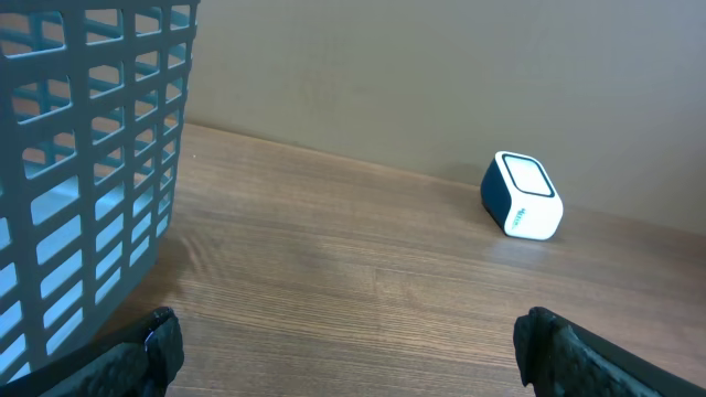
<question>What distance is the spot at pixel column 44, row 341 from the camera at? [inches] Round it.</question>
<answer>7 in.</answer>
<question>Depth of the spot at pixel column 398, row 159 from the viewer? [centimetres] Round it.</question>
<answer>63 cm.</answer>
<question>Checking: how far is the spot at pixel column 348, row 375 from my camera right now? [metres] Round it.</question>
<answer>0.27 m.</answer>
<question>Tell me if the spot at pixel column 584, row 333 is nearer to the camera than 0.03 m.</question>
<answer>No.</answer>
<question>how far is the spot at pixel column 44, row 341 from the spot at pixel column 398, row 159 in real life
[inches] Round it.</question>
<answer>21 in.</answer>
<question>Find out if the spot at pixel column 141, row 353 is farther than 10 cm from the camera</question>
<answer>No.</answer>
